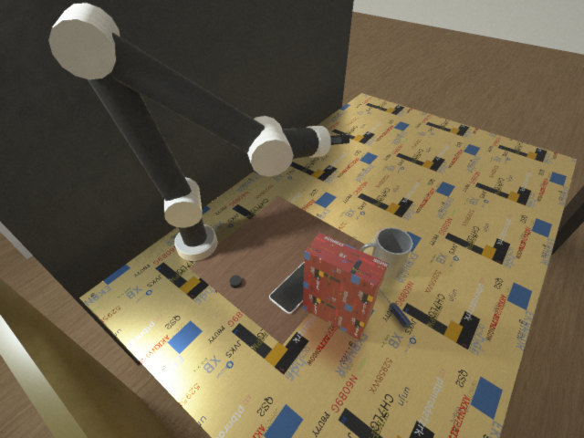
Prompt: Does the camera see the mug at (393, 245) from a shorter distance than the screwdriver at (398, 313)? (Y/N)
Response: N

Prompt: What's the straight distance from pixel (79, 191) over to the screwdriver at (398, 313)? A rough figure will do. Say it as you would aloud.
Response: thirty-two inches

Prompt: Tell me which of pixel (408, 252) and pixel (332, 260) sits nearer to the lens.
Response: pixel (332, 260)

